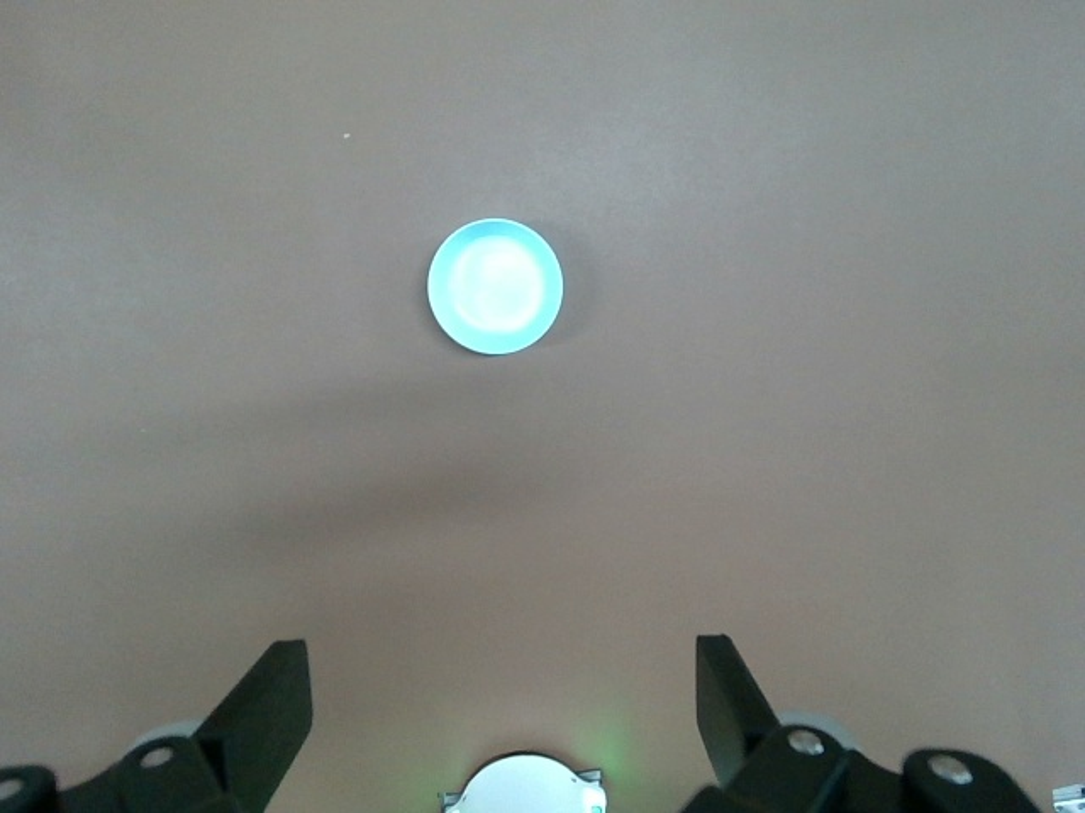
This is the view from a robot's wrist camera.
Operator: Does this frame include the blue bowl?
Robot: Yes
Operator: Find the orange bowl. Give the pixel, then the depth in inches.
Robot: Not in view
